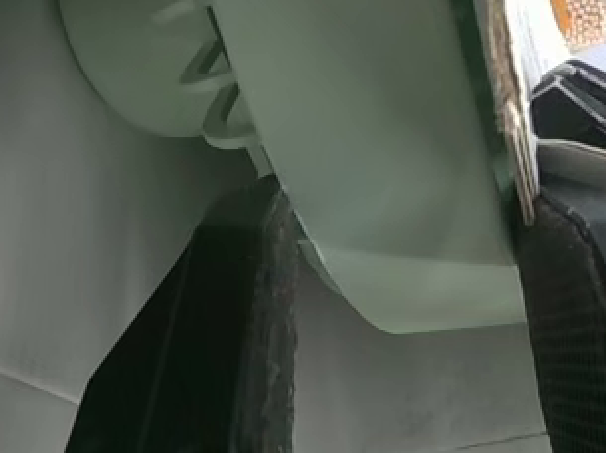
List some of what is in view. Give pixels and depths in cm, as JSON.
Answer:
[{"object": "pale green plastic fan", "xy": [324, 40], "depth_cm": 7.7}]

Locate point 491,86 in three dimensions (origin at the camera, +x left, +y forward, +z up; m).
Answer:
(-0.019, 0.075, 0.014)

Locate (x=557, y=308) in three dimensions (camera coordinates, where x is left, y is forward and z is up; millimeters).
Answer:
(-26, 80, -9)

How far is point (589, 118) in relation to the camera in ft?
0.366

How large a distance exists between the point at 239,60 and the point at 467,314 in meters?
0.045

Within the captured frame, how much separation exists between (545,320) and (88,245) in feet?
0.258

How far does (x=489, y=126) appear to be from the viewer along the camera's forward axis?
0.257 ft

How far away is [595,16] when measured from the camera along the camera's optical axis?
1.317ft

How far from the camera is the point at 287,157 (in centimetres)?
8.7

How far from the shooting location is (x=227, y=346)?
0.069 m

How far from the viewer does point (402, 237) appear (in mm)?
91

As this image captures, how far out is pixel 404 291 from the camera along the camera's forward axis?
99mm

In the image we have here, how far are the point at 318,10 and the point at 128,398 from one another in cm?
3.9

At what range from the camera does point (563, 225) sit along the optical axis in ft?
0.252

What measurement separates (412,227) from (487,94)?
20mm
